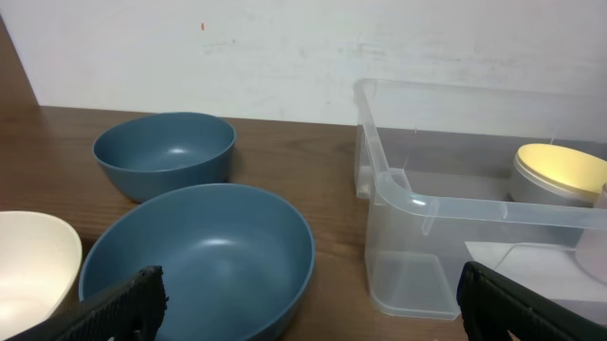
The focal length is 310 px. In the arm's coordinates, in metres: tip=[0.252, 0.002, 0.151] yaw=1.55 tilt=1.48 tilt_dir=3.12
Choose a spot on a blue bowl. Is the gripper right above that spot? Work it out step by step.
Blue bowl: at (163, 152)
Where the gripper would land: below the image
Offset right in the image ~ -0.204 m
Offset up in the image ~ 0.343 m
Image right, in the arm's axes = (cos(yaw), sin(yaw)) = (cos(1.55), sin(1.55)) = (0.021, 1.000)
Image up, in the arm's axes = (-sin(yaw), cos(yaw)) = (-1.000, 0.021)
Move = offset right * image right + offset up * image up = -0.204 * (0.021, 1.000) + 0.343 * (-1.000, 0.021) = (-0.347, -0.197) m
New position = tip + move = (0.252, 0.002) + (-0.347, -0.197) = (-0.095, -0.195) m
Length of the move = sqrt((-0.347)**2 + (-0.197)**2) = 0.399 m
Lined up (within 0.02 m)? 0.399 >= 0.02, so no
